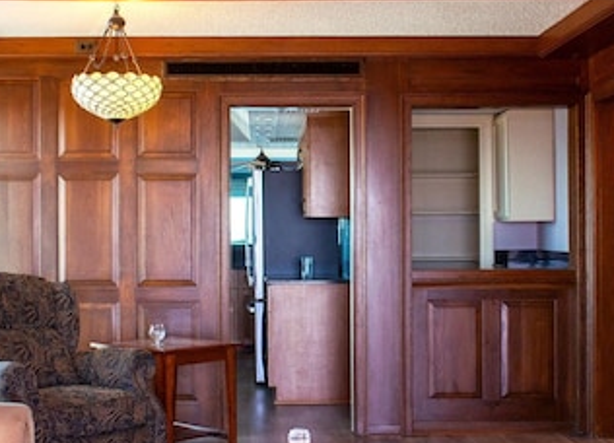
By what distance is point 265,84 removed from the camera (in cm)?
582

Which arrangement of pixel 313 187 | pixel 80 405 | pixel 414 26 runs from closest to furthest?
1. pixel 80 405
2. pixel 414 26
3. pixel 313 187

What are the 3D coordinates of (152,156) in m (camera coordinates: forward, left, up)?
(5.82, 1.01, 0.42)

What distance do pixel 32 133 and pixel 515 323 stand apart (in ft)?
11.3

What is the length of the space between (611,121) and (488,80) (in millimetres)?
842

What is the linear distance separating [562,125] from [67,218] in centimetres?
396

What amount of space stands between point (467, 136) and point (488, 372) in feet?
10.4

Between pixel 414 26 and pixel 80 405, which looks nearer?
pixel 80 405

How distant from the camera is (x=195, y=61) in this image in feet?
19.1

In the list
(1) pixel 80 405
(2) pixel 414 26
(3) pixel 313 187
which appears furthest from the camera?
(3) pixel 313 187

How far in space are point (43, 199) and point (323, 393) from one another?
256 centimetres

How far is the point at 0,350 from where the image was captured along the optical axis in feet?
14.4

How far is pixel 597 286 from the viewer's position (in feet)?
18.4

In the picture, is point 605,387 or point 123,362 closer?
point 123,362

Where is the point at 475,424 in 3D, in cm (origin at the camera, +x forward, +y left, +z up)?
(575, -112, -135)

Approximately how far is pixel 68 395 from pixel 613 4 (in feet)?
11.1

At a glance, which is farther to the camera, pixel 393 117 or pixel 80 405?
pixel 393 117

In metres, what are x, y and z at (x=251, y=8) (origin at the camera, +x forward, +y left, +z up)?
(5.04, 0.31, 1.21)

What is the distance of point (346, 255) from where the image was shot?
7611mm

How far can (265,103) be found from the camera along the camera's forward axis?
5.79 m

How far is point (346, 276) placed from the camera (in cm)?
750

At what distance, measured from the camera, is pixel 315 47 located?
5729mm

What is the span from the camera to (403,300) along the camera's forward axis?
5.74 meters
